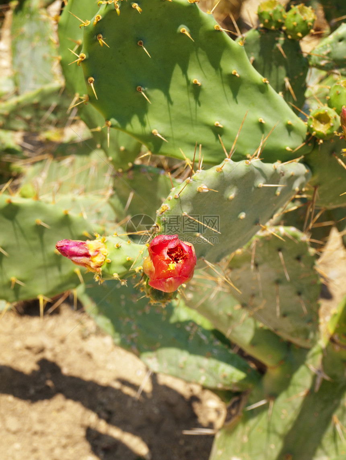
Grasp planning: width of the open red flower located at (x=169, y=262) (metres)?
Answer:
About 0.045 metres
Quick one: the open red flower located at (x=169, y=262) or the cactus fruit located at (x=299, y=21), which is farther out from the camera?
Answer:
The cactus fruit
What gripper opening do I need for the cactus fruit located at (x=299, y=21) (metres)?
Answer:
About 0.034 metres
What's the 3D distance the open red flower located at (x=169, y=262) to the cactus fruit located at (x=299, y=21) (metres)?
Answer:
About 0.357 metres
